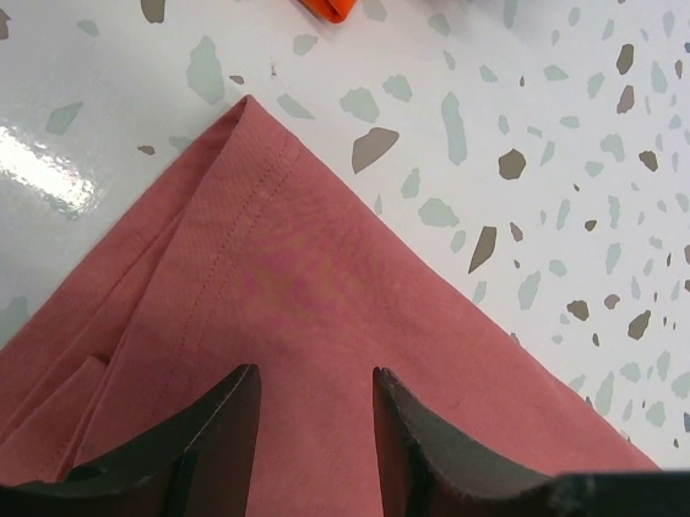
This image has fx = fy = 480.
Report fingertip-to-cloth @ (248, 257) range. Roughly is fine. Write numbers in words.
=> five centimetres
